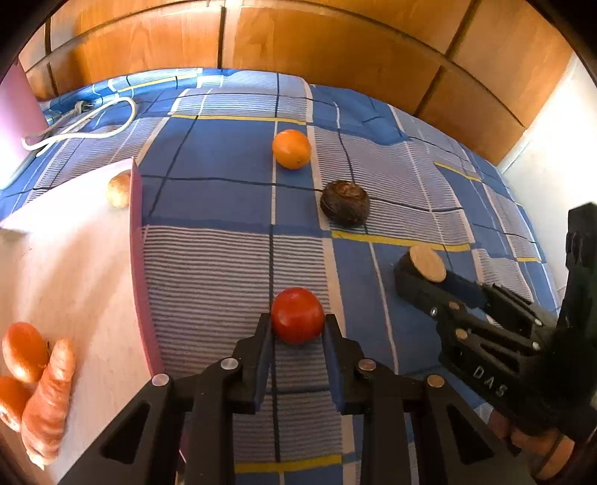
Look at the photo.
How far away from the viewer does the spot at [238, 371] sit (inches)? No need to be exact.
approximately 3 in

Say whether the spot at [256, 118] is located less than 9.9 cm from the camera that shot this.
nope

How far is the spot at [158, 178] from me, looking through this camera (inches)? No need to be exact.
approximately 6 in

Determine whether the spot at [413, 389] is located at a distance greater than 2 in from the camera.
yep

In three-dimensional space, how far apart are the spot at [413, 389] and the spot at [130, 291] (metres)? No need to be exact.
approximately 0.16 m

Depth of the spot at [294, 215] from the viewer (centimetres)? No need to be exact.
approximately 18 cm

